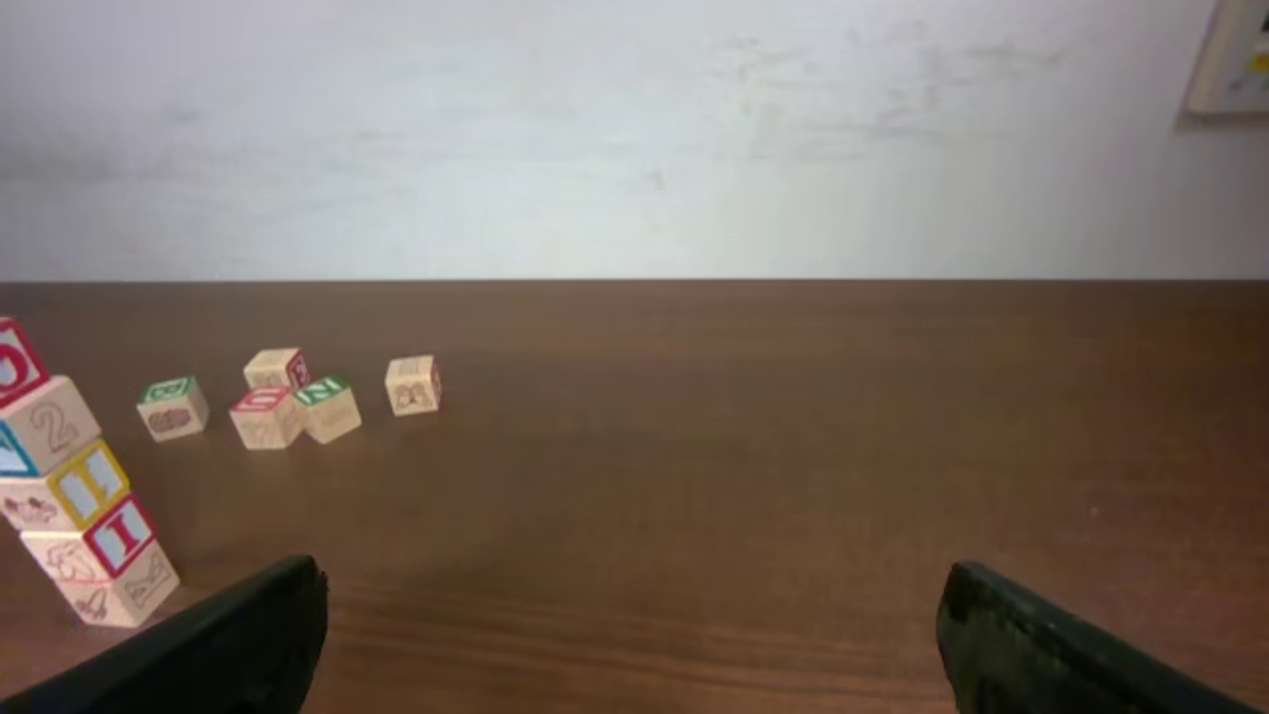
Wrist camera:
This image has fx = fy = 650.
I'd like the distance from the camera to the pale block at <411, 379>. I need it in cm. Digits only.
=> 43.4
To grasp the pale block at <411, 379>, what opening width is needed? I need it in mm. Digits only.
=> 34
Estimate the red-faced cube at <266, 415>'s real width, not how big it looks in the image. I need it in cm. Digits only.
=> 3.8
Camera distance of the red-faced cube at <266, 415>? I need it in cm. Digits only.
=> 41.0
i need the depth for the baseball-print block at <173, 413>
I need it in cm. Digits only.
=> 43.6
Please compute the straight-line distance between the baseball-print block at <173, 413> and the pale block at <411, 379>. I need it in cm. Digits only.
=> 16.6
